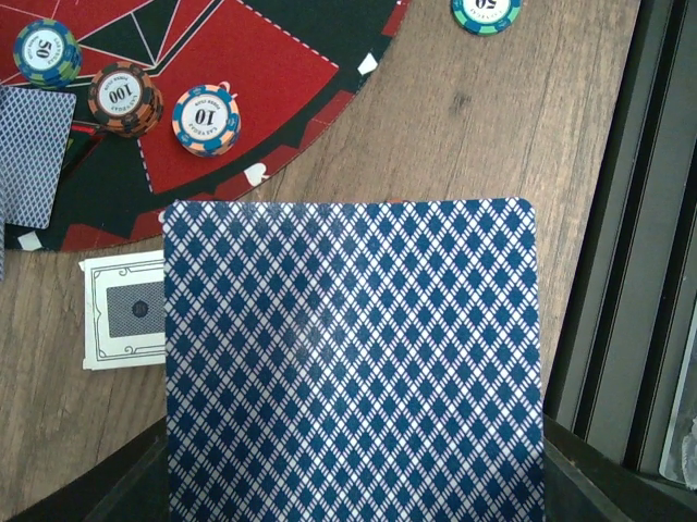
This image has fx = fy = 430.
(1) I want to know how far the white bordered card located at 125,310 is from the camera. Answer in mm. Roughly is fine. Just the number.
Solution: 241
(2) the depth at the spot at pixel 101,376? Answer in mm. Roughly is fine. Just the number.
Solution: 260
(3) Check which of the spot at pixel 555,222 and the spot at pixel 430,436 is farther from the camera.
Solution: spot at pixel 555,222
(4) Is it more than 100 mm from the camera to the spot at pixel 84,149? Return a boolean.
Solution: True
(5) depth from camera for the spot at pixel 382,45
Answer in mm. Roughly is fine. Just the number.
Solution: 258
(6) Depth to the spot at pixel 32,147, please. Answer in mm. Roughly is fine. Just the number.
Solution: 262
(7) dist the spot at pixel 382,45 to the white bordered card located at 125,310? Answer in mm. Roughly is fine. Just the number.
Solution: 218
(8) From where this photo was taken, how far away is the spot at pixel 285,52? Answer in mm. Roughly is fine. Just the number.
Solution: 263
